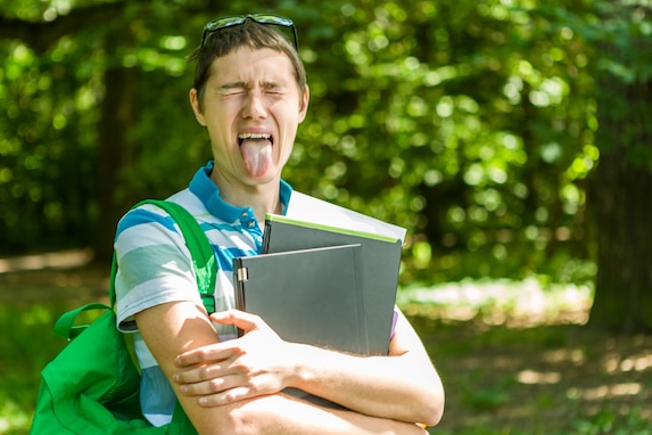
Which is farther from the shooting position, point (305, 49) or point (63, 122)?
point (63, 122)

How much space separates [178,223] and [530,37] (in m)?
5.08

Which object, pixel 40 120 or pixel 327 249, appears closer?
pixel 327 249

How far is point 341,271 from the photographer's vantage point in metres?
1.99

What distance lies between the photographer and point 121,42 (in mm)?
10286

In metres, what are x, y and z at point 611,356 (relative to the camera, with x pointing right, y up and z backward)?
(2.10, -1.02, -7.53)

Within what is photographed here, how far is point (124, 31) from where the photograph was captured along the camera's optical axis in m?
10.1

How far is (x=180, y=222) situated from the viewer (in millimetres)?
2007

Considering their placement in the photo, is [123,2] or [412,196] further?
[412,196]

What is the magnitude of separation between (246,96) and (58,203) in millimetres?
22177

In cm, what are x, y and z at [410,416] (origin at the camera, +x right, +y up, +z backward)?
(17, -40, -209)

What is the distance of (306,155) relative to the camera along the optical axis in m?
10.7

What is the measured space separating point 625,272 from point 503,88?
4771 millimetres

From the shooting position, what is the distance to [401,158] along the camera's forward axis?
11.7 m

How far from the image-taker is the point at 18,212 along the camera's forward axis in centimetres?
2316

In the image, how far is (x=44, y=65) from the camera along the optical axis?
59.0ft

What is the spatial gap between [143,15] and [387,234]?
711cm

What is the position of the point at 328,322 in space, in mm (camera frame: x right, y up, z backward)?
(4, -205, -1997)

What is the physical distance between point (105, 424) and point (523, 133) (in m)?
12.5

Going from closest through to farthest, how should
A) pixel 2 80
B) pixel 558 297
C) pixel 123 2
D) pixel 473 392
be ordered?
pixel 473 392, pixel 123 2, pixel 558 297, pixel 2 80

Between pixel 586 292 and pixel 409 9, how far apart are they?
177 inches

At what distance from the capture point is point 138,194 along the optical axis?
45.6 feet

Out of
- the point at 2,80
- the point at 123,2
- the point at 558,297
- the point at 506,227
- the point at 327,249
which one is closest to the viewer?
the point at 327,249
